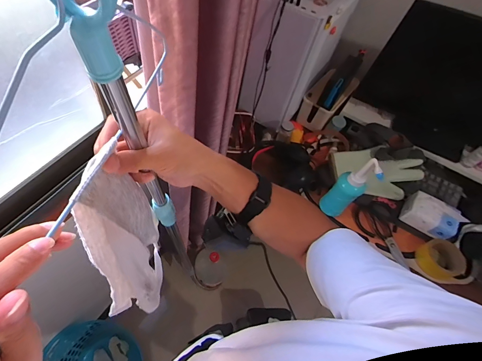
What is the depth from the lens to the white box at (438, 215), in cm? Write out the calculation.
Edge pixels: (404, 202), (458, 232)
Real span across the view ≈ 17.6 cm
Apparent span = √((458 − 404)² + (232 − 202)²) = 62 px
Focal length ≈ 290 px
Distance from the camera = focal length × real span / apparent span = 290 × 17.6 / 62 = 82.3 cm
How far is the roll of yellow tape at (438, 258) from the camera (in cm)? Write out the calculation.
Edge pixels: (414, 260), (466, 260)
Real span across the view ≈ 14.5 cm
Apparent span = 466 − 414 = 52 px
Distance from the camera = focal length × real span / apparent span = 290 × 14.5 / 52 = 80.9 cm
